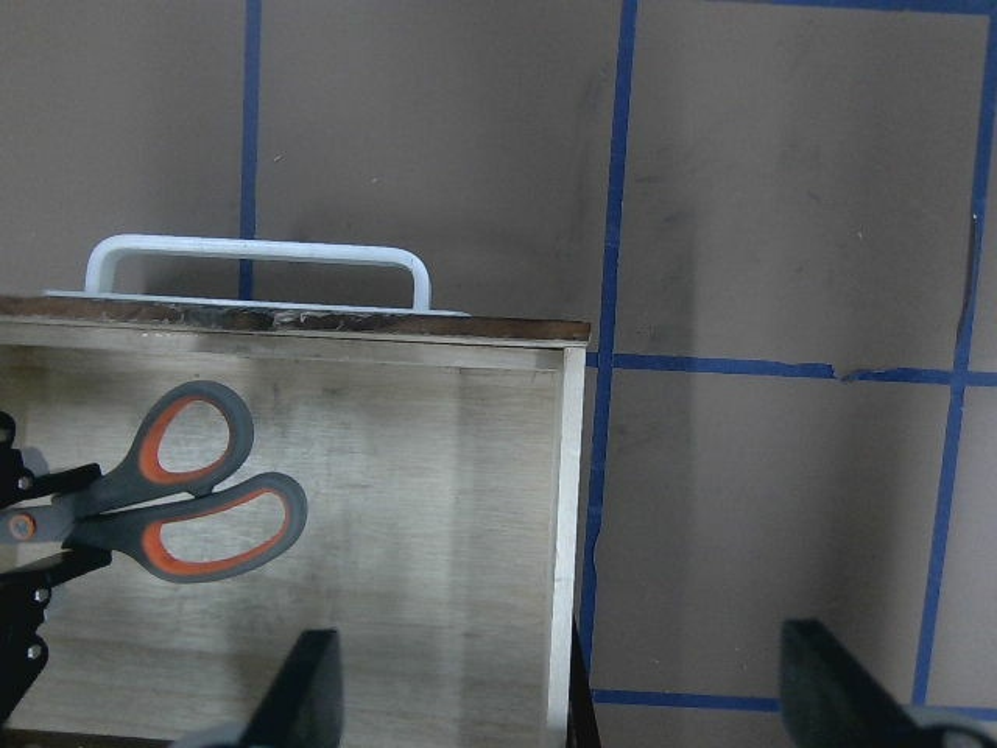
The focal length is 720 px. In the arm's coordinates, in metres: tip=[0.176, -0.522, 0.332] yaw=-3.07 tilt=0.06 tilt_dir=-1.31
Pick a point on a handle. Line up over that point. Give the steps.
Handle: pixel (133, 530)
Going straight down, the gripper lands at: (533, 466)
Gap right in the image ≈ -0.167 m
Gap up in the image ≈ -0.009 m
Image right, in the arm's axes = (cos(yaw), sin(yaw)) = (cos(-3.07), sin(-3.07)) = (-0.997, -0.072)
Image up, in the arm's axes = (-sin(yaw), cos(yaw)) = (0.072, -0.997)
Move = gap right × image right + gap up × image up = -0.167 × (-0.997, -0.072) + (-0.009) × (0.072, -0.997) = (0.166, 0.021) m
New position = tip + move = (0.176, -0.522) + (0.166, 0.021) = (0.342, -0.501) m
Length of the move = √(0.166² + 0.021²) = 0.167 m
Already lined up (within 0.02 m)? 0.167 ≥ 0.02, so no
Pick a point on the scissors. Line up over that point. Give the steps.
Scissors: pixel (84, 518)
Going straight down, the gripper lands at: (533, 466)
Gap right in the image ≈ -0.189 m
Gap up in the image ≈ -0.005 m
Image right, in the arm's axes = (cos(yaw), sin(yaw)) = (cos(-3.07), sin(-3.07)) = (-0.997, -0.072)
Image up, in the arm's axes = (-sin(yaw), cos(yaw)) = (0.072, -0.997)
Move = gap right × image right + gap up × image up = -0.189 × (-0.997, -0.072) + (-0.005) × (0.072, -0.997) = (0.188, 0.019) m
New position = tip + move = (0.176, -0.522) + (0.188, 0.019) = (0.364, -0.503) m
Length of the move = √(0.188² + 0.019²) = 0.189 m
Already lined up (within 0.02 m)? 0.189 ≥ 0.02, so no
